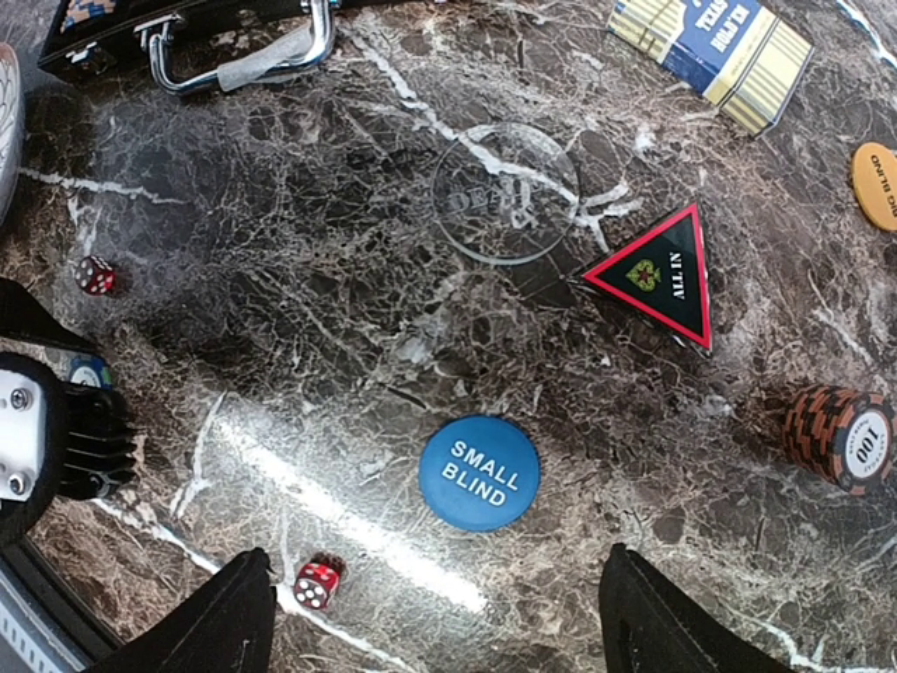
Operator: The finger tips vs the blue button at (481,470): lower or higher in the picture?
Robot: lower
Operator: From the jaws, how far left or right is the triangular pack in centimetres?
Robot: right 8.8
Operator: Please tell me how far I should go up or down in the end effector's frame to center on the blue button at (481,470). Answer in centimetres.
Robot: down 4.1
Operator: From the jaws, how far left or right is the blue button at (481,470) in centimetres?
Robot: right 1.8
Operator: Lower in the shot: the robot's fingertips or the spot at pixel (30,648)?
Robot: the spot at pixel (30,648)
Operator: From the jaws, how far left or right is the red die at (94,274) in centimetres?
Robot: left 17.2
